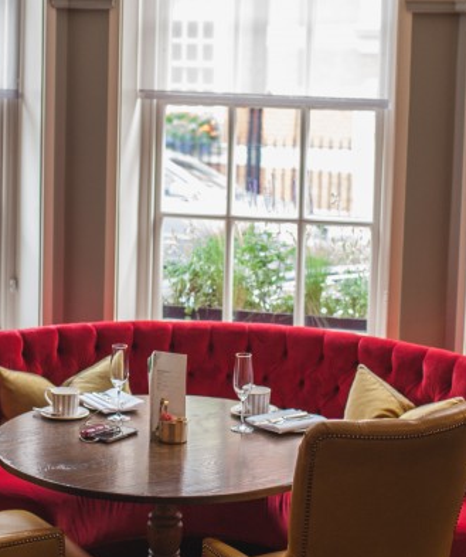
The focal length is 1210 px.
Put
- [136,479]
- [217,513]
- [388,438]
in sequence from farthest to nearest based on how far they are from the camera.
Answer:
[217,513] → [136,479] → [388,438]

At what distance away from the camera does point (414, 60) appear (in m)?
4.89

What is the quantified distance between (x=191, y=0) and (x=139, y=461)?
239 cm

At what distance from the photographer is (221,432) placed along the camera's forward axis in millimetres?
3852

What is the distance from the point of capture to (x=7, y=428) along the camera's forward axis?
3831 mm

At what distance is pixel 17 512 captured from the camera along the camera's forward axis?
376 centimetres

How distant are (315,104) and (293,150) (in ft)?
0.74

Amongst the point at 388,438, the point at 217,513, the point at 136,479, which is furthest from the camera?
the point at 217,513

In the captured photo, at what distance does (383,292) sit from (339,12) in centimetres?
118

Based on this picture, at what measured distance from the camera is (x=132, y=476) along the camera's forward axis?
3.37 metres

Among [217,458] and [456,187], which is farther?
[456,187]

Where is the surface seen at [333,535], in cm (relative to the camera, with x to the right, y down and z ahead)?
(24, 61, 288)

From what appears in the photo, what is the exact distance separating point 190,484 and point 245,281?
203 centimetres

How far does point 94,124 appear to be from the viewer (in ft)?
16.9

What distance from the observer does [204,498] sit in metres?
3.24

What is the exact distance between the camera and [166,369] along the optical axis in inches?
146

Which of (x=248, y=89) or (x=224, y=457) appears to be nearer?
(x=224, y=457)

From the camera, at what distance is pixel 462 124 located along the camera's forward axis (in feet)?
15.9

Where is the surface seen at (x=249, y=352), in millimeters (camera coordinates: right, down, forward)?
(69, 300, 4932)

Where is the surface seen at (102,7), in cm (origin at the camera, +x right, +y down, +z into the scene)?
(-54, -113, 506)

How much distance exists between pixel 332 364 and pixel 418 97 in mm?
1134

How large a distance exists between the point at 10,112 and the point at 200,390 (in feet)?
4.86
